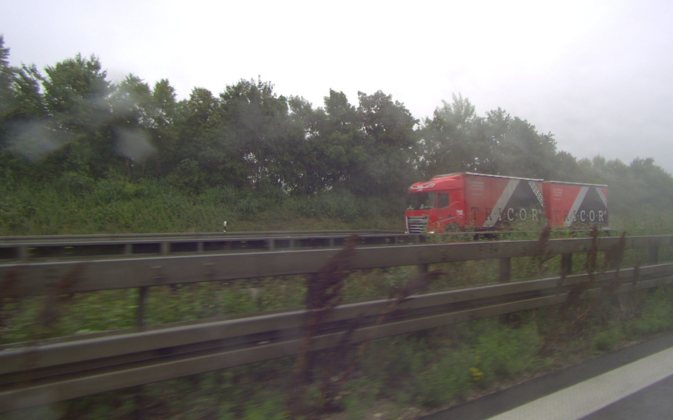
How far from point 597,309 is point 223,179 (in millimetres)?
27109

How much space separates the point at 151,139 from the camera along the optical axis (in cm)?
2938

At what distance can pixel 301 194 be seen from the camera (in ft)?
108

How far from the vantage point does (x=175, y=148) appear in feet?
97.2

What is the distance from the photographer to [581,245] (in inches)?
210

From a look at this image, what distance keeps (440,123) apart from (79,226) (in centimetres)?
3552

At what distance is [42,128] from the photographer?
86.5 ft

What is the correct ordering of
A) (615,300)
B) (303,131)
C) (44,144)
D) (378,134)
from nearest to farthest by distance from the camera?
(615,300) < (44,144) < (303,131) < (378,134)

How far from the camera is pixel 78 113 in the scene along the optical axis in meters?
24.4

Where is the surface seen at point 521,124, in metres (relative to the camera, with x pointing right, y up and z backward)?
(22.93, 10.16, -48.80)

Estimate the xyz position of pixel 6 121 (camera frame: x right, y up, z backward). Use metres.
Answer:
(-20.75, 5.36, -24.15)

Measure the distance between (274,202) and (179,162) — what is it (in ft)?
24.6

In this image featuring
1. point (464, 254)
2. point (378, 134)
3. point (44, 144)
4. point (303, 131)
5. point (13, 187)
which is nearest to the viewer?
point (464, 254)

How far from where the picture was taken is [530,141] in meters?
47.9

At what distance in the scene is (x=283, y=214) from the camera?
2904 cm

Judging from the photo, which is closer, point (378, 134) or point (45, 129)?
point (45, 129)

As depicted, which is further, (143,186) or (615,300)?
(143,186)

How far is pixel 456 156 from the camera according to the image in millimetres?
42334

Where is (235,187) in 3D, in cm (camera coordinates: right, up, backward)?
(-761, 161, -2947)

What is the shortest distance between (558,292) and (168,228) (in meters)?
22.6

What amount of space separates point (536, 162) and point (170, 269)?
54.3 meters

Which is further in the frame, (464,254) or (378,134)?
(378,134)

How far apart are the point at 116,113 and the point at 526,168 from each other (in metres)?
43.0
